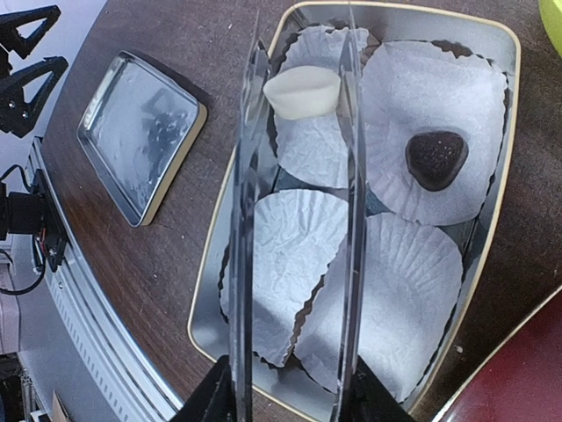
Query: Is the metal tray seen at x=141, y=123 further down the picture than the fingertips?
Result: No.
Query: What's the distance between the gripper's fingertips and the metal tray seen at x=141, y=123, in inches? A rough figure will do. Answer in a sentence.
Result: The gap between the jaw tips and the metal tray seen at x=141, y=123 is about 10 inches.
